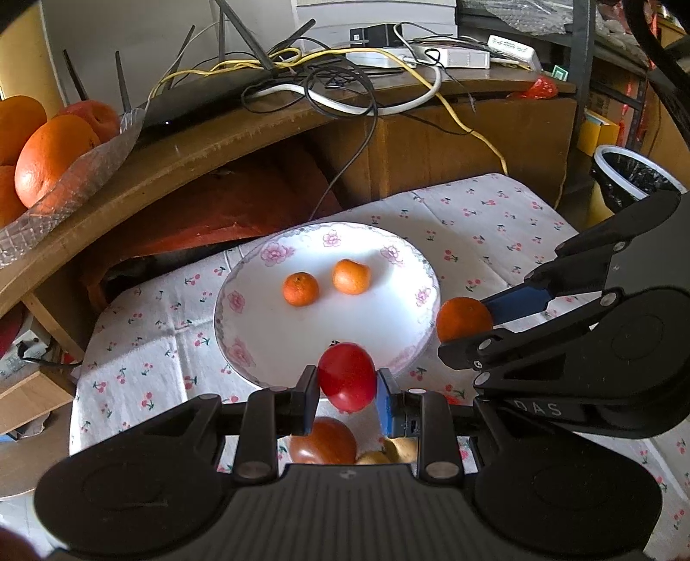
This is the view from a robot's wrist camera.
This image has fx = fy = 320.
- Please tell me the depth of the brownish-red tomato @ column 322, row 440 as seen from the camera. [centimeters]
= 17.3
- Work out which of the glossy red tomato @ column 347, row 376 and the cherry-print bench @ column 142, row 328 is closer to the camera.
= glossy red tomato
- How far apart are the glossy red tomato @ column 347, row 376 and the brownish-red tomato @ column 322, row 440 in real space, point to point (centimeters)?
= 5.6
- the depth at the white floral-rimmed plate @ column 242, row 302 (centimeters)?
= 27.4
